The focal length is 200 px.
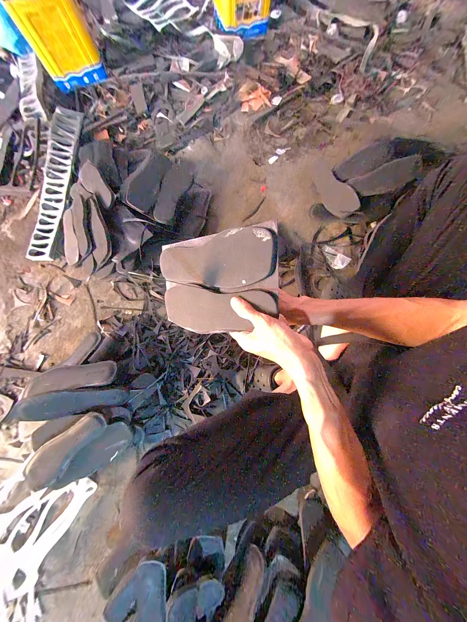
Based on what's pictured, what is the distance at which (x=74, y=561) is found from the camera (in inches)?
22.03

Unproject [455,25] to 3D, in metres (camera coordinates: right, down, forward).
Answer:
(1.240, -1.595, 1.137)

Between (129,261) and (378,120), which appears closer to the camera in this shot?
(129,261)

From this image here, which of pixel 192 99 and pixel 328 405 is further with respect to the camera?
pixel 192 99

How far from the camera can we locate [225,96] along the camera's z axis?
92.9 centimetres

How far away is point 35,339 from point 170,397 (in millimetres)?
540

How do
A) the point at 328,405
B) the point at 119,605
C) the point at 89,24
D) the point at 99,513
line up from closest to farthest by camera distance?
1. the point at 328,405
2. the point at 119,605
3. the point at 99,513
4. the point at 89,24

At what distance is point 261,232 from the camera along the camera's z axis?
0.957 feet

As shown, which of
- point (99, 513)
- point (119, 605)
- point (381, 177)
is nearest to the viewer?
point (119, 605)

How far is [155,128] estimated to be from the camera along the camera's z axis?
917mm

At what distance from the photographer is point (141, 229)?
0.71 meters

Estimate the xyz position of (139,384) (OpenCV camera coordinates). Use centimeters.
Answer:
(-27.6, 21.7, 59.9)

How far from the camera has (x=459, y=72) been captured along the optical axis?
1.04 metres

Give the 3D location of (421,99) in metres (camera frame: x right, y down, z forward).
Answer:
(0.917, -1.033, 0.992)

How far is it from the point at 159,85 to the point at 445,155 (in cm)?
119.2

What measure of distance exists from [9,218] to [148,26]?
1.13m

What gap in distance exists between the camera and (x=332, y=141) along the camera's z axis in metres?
0.95

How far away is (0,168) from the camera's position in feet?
2.85

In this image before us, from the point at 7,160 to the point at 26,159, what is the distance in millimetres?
74

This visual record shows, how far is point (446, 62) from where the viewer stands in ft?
3.55

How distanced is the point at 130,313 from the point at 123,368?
0.20 metres

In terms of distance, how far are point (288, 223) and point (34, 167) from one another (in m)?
1.11
